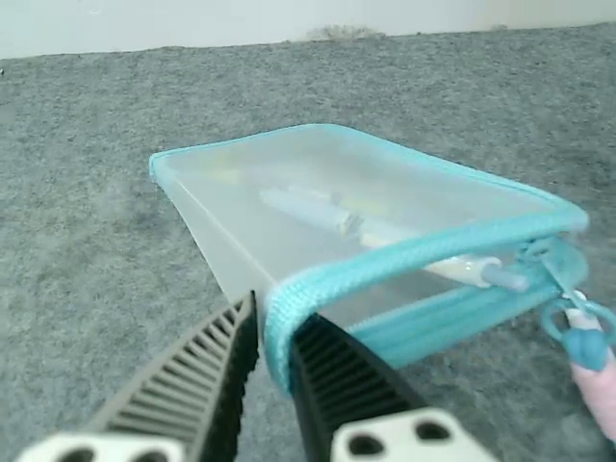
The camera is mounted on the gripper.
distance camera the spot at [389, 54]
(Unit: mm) Its depth is about 368 mm.
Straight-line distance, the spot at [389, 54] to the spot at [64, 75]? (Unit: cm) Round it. About 27 cm apart.
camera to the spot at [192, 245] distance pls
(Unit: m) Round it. That's 0.25 m.
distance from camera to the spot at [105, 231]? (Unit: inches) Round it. The depth is 10 in.
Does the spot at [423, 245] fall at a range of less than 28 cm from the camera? yes
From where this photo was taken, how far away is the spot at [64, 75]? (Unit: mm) 367 mm from the camera.
